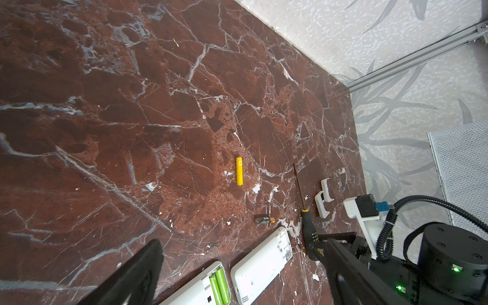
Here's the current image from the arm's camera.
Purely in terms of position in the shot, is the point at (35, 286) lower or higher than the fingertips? Lower.
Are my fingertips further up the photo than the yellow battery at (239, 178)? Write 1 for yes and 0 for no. 0.
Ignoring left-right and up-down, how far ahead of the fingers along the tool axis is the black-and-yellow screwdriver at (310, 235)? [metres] About 0.183 m.
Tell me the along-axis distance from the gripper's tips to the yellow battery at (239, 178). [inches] About 6.8 in.
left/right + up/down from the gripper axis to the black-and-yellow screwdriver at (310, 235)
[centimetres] Right by 14.5 cm, down by 21.8 cm.
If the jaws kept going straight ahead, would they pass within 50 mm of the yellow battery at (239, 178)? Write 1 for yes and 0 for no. 0
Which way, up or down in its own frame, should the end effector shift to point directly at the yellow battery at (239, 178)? Down.
